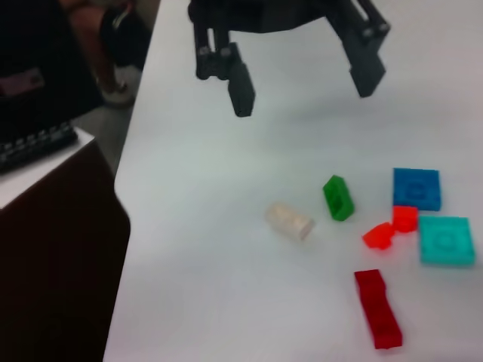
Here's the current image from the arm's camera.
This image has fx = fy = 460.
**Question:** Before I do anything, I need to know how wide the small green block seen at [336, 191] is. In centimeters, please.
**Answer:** About 1.9 cm.

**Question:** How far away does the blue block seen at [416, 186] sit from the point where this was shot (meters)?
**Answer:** Approximately 0.332 m.

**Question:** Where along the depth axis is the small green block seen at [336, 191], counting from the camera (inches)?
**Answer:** Close to 13.3 in.

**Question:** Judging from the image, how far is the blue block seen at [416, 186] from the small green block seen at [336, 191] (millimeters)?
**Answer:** About 57 mm, straight-line.

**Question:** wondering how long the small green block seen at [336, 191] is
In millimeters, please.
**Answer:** 33 mm end to end.

